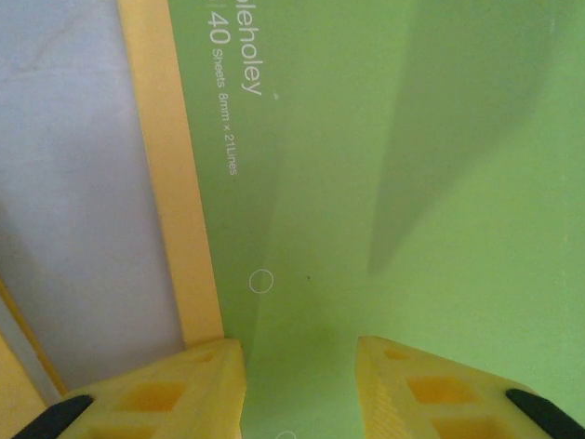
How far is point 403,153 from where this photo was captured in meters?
0.10

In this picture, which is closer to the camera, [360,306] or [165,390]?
[165,390]

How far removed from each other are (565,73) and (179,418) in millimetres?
141

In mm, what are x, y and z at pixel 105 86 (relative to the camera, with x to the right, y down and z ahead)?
(-41, -29, 79)

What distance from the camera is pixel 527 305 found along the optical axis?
0.13 m

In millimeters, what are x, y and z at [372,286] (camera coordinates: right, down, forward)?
(23, 19, 103)

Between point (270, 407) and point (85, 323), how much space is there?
0.05 m

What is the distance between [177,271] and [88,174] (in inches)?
1.13

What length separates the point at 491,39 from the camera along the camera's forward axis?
0.10 m

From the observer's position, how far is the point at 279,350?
97 millimetres

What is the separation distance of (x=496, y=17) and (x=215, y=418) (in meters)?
0.12

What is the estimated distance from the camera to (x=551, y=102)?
114 mm

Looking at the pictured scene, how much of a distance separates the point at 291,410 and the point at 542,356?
0.11m

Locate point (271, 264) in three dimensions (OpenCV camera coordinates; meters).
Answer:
(-0.005, 0.011, 0.091)

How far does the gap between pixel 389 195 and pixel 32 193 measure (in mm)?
85

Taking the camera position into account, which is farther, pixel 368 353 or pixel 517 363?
pixel 517 363

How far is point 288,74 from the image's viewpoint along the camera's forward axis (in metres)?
0.08

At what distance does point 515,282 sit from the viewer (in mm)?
123

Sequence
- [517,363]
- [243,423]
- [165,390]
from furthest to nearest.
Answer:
[517,363] → [243,423] → [165,390]

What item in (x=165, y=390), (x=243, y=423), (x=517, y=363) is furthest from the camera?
(x=517, y=363)

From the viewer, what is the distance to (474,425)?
59mm

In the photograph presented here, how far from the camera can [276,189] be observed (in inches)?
3.47
